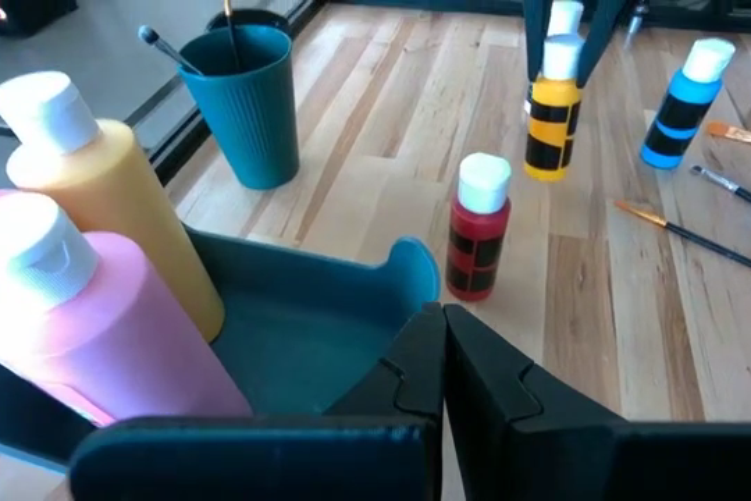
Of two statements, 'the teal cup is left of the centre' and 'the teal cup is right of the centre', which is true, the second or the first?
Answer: The first
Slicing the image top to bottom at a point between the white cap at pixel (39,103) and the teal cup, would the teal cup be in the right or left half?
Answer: Right
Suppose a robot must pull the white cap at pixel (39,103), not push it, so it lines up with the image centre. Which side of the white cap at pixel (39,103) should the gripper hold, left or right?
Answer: Right
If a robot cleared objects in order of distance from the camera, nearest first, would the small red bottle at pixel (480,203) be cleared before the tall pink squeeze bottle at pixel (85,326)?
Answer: No
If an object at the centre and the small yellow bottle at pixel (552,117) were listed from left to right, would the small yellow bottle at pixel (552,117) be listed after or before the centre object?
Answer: After
